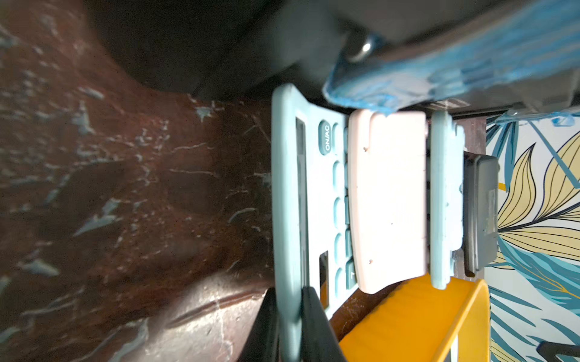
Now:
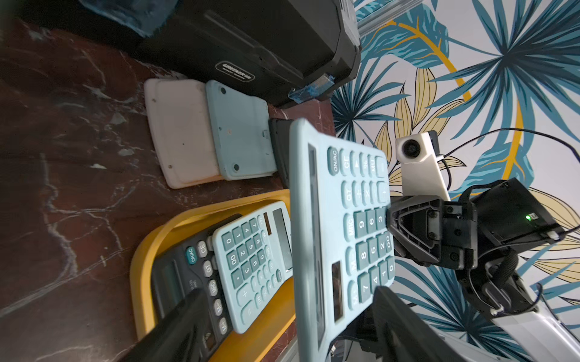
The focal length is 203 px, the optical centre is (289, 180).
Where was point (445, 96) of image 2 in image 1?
out of view
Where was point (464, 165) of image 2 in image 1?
out of view
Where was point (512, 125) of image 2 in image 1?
out of view
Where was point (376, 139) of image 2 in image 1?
[565, 147]
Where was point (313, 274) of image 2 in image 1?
moved
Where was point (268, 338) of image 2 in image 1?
out of view
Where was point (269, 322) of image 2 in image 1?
out of view
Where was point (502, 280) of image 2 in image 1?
out of view
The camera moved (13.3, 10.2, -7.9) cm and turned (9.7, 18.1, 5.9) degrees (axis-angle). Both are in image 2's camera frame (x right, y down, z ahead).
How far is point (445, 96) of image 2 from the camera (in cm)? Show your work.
Match in image 1: out of view, so can't triangulate
Depth by eye ≈ 59.7 cm
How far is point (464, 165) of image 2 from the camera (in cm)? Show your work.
Match in image 1: out of view, so can't triangulate
Depth by eye ≈ 57.6 cm
